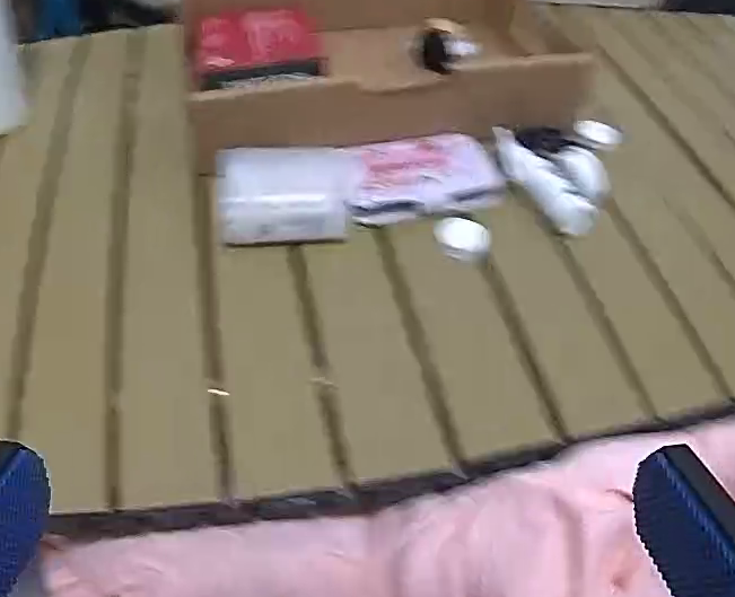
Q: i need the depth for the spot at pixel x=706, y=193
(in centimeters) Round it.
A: 52
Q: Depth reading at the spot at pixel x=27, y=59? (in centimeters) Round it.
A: 62
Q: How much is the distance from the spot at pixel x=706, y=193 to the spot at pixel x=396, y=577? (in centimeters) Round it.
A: 40
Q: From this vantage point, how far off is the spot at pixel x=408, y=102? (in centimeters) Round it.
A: 49
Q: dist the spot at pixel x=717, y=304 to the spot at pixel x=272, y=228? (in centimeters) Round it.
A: 30
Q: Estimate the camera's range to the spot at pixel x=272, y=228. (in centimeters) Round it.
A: 44
